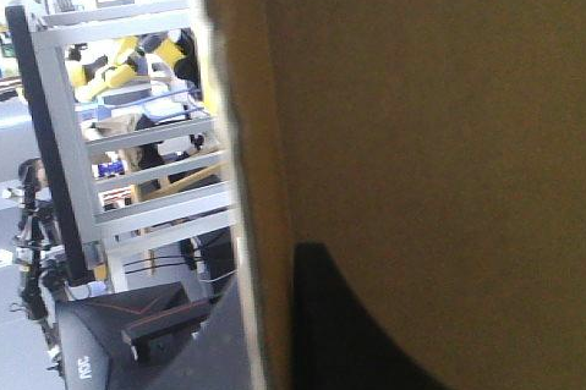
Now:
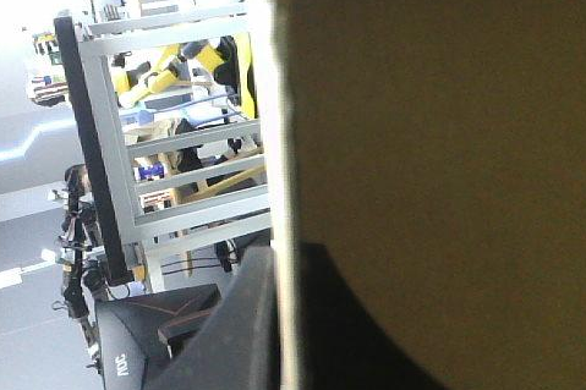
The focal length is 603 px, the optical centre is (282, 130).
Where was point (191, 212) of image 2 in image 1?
[153, 209]
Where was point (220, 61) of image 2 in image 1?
[180, 56]
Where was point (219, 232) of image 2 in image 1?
[183, 230]
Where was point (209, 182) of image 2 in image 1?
[172, 179]
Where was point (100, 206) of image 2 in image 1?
[58, 203]
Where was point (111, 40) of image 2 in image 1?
[66, 31]
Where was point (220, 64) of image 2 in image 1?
[181, 58]
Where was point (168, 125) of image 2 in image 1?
[127, 121]
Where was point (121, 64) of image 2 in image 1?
[77, 57]
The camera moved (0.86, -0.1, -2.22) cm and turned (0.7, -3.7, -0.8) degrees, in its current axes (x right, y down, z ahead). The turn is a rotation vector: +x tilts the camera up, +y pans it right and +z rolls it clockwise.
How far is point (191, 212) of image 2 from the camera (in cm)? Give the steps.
In image 1: (153, 209)
Lens distortion: small
Without the rotation = (153, 209) rotated by (-0.7, 3.7, 0.8) degrees = (192, 214)
Shift in y = 214 − 212 = 2 px, too small to triangulate
Depth by eye ≈ 156.5 cm
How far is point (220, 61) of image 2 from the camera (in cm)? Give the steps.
In image 1: (180, 56)
Lens distortion: small
Without the rotation = (180, 56) rotated by (-0.7, 3.7, 0.8) degrees = (221, 63)
Shift in y = 63 − 61 = 2 px, too small to triangulate
Depth by eye ≈ 315.0 cm
